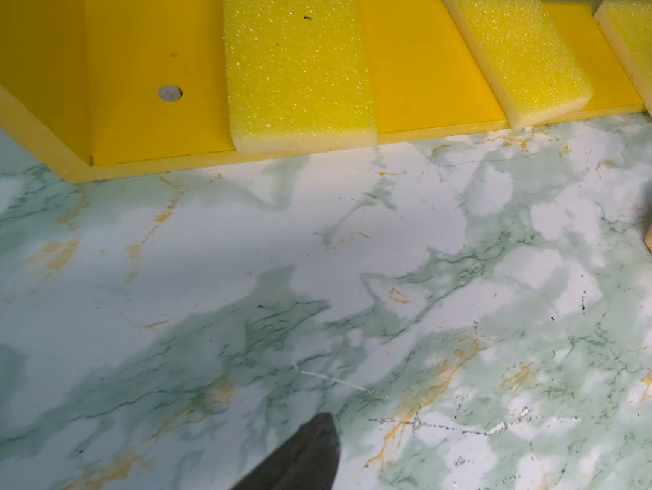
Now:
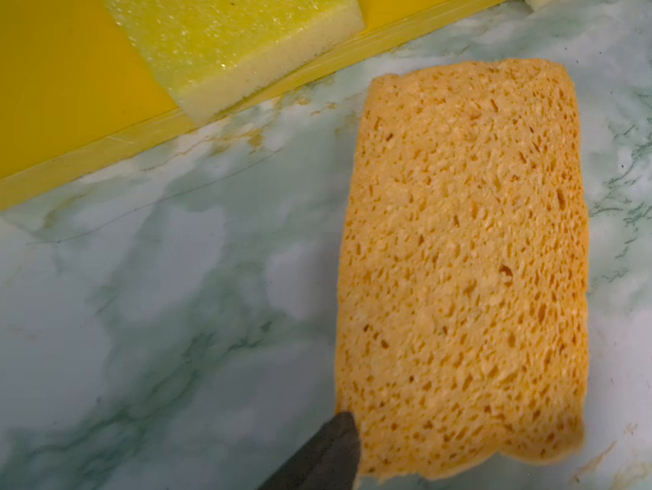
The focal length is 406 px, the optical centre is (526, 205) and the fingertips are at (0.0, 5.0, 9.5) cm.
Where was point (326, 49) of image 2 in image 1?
[566, 113]
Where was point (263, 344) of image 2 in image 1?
[531, 244]
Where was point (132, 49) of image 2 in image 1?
[482, 83]
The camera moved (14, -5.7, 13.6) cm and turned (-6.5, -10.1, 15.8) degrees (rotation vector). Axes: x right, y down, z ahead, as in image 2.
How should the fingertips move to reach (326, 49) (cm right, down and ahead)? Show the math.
Match in image 1: (566, 113)
Lens distortion: small
Corrected for the turn = (566, 113) rotated by (6.5, 10.1, -15.8) degrees = (607, 42)
Disparity in x = 607 − 326 = 281 px
Pixels from centre = 607 − 526 = 81 px
Depth = (focal length × move right − pixels from centre × move ahead) / disparity = (406 × 14 − 81 × 13.6) / 281 = (5684 − 1101.6) / 281 = 4582.4 / 281 = 16.3 cm
Right of the camera ≈ -8.1 cm
Down from the camera ≈ -5.9 cm
From the fingertips = (right, down, depth) − fingertips = (-8.1, -5.9, 16.3) − (0.0, 5.0, 9.5) = (-8.1, -10.9, 6.8) cm
Would closing now pinch that exact spot? no
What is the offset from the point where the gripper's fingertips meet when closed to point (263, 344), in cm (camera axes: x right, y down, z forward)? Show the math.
Match in image 1: (531, 244)
Lens distortion: small
Corrected for the turn = (531, 244) rotated by (6.5, 10.1, -15.8) degrees = (607, 186)
Disparity in x = 607 − 263 = 344 px
Pixels from centre = 607 − 526 = 81 px
Depth = (focal length × move right − pixels from centre × move ahead) / disparity = (406 × 14 − 81 × 13.6) / 344 = (5684 − 1101.6) / 344 = 4582.4 / 344 = 13.3 cm
Right of the camera ≈ -8.7 cm
Down from the camera ≈ 4.3 cm
From the fingertips = (right, down, depth) − fingertips = (-8.7, 4.3, 13.3) − (0.0, 5.0, 9.5) = (-8.7, -0.7, 3.8) cm
Would closing now pinch that exact spot? no
